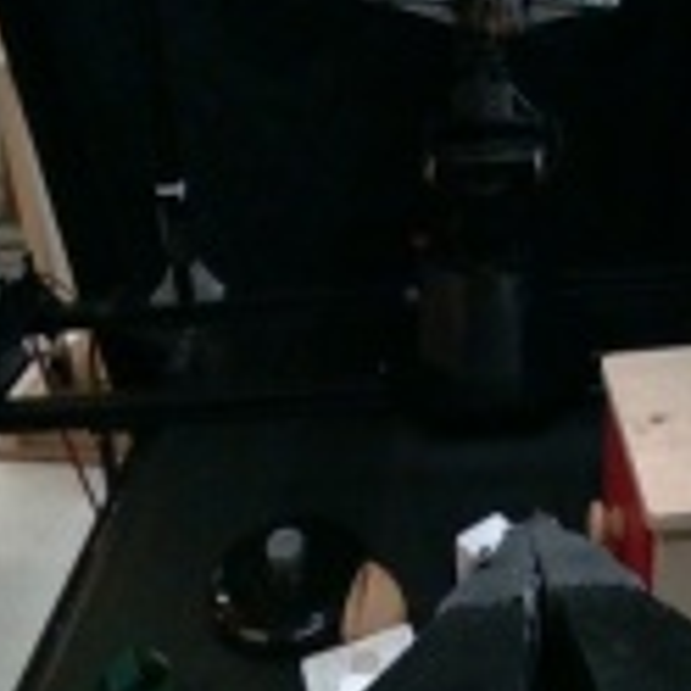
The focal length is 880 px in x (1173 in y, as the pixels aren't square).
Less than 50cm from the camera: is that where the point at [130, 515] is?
no

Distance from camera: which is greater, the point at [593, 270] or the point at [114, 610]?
point at [593, 270]

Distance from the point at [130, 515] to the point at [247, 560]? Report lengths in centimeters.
14.9

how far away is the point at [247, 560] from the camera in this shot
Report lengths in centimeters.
61.6

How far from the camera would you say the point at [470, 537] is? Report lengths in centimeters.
56.9

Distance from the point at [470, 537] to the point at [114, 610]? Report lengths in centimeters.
25.5

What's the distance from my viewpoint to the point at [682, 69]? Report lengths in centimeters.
80.7

